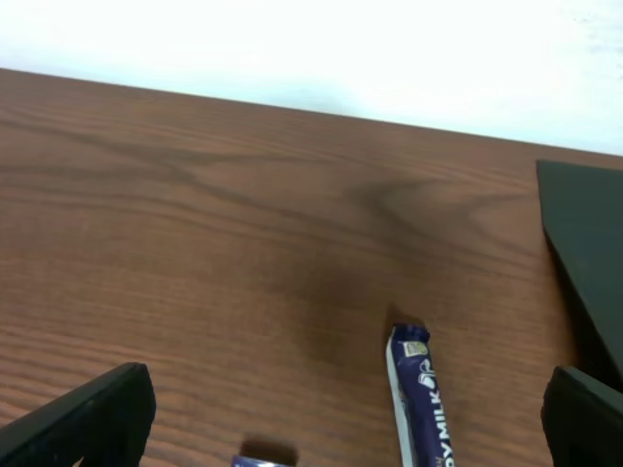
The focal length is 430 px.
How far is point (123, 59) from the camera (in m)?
0.473
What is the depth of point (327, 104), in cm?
48.2
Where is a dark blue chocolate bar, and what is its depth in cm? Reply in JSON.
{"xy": [416, 395], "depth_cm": 29.2}
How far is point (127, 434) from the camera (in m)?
0.086
